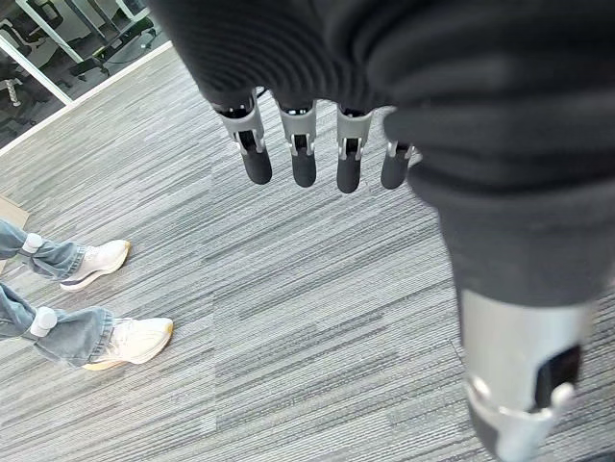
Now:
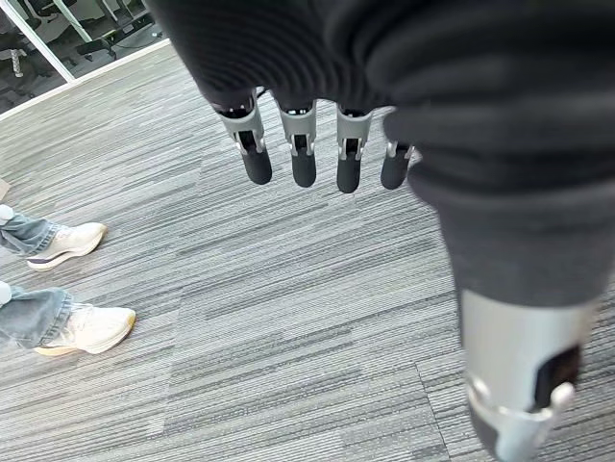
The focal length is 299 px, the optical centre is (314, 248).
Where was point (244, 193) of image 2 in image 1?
[258, 194]
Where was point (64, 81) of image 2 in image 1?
[63, 104]
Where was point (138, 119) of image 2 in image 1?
[142, 134]
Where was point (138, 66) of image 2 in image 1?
[133, 80]
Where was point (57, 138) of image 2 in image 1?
[66, 161]
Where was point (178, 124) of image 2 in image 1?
[182, 134]
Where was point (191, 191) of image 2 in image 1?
[206, 198]
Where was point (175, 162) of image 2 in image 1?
[185, 171]
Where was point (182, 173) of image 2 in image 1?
[193, 182]
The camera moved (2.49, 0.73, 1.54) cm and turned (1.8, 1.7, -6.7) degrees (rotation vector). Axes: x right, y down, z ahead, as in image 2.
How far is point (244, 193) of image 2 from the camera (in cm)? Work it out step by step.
Match in image 1: (258, 194)
Lens distortion: small
Without the rotation = (258, 194) rotated by (-1.8, -1.7, 6.7) degrees = (255, 197)
Shift in x = 255 - 244 = 11 px
Pixels from centre = 255 - 314 = -59 px
Depth = (focal length × move right - pixels from centre × move ahead) / shift = (299 × 2.49 - (-59) × 1.54) / 11 = (744.51 - (-90.86)) / 11 = 835.37 / 11 = 75.9 cm
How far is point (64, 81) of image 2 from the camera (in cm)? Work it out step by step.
Match in image 1: (63, 104)
Lens distortion: small
Without the rotation = (63, 104) rotated by (-1.8, -1.7, 6.7) degrees = (70, 83)
Shift in x = 70 - 64 = 6 px, too small to triangulate
Estimated depth ≈ 185.5 cm
